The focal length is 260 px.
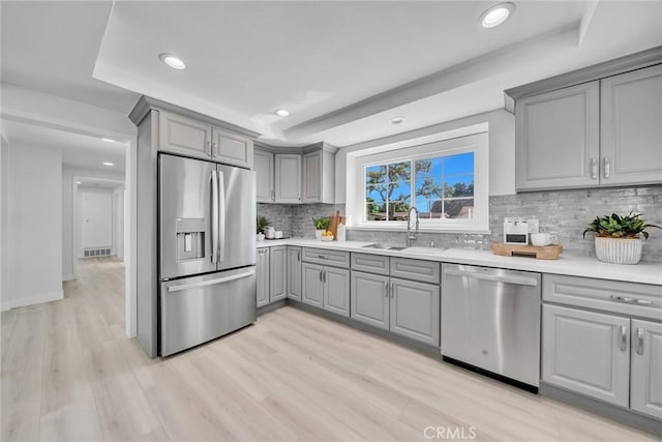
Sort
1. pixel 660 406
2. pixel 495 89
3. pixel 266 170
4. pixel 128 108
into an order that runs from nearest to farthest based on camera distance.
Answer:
pixel 660 406 < pixel 495 89 < pixel 128 108 < pixel 266 170

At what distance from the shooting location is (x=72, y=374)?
200 centimetres

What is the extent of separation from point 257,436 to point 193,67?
259cm

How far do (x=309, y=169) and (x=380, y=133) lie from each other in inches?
46.3

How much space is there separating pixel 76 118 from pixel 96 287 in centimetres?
365

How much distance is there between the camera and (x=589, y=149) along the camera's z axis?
6.04 feet

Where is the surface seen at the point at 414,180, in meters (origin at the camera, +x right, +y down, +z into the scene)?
(1.07, -0.52, 3.31)

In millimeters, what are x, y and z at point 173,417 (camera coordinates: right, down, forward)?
(-964, 1202, 1575)

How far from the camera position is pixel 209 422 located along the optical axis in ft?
5.05

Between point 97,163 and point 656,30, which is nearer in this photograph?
point 656,30

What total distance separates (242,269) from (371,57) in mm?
2329

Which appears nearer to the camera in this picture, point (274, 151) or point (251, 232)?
point (251, 232)

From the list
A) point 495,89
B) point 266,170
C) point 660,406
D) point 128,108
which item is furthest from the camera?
point 266,170

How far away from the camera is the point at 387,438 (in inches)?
56.1

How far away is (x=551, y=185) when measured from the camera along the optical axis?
6.48ft

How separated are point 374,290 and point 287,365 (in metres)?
1.08

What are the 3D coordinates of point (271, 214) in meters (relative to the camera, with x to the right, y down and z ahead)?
(-0.95, -0.10, 4.12)

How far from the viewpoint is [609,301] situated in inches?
60.2

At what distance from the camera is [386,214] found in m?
3.56

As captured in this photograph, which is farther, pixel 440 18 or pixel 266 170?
pixel 266 170

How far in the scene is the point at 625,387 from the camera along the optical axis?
1492 mm

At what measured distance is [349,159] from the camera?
12.4ft

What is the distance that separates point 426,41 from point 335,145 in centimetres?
206
